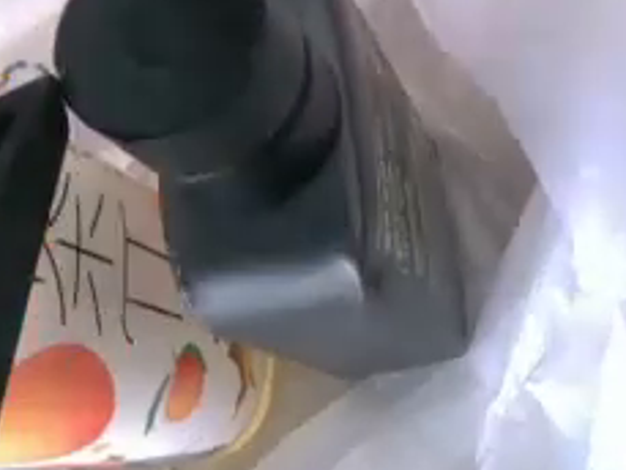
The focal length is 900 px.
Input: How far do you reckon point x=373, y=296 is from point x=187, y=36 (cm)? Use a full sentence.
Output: The Euclidean distance from point x=373, y=296 to point x=187, y=36 measures 5.2 centimetres.
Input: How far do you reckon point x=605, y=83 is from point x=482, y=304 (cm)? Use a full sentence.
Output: The Euclidean distance from point x=605, y=83 to point x=482, y=304 measures 6.8 centimetres.
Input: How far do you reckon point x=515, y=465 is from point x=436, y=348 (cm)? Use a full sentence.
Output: The Euclidean distance from point x=515, y=465 to point x=436, y=348 measures 3.7 centimetres.
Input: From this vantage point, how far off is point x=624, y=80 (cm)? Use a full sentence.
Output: The distance between the lens and point x=624, y=80 is 14.4 centimetres.
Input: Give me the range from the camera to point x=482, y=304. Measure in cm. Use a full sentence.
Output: The z-distance from the camera to point x=482, y=304 is 20.0 centimetres.
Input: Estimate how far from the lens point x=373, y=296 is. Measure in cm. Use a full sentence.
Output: The image puts point x=373, y=296 at a depth of 14.4 centimetres.
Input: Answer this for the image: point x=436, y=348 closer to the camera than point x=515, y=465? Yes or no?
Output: no
